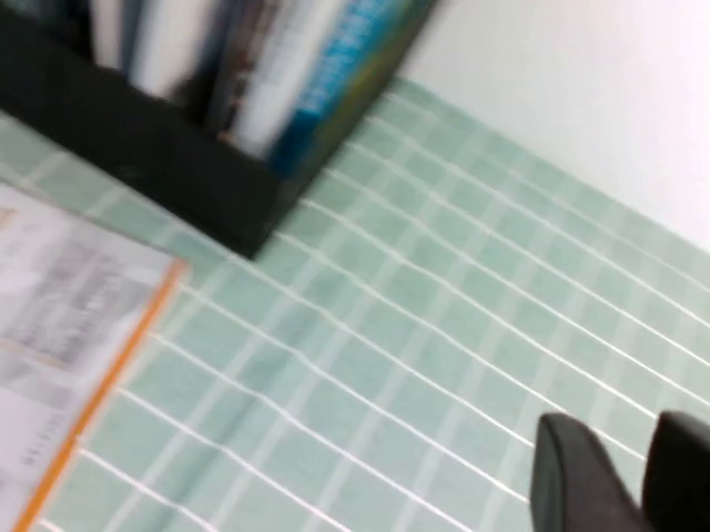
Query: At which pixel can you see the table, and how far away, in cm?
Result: (444, 334), 46.5 cm
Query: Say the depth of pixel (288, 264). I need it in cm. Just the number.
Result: 45.7
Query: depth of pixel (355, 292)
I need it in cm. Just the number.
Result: 46.2
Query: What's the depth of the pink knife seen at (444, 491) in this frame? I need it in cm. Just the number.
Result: not found
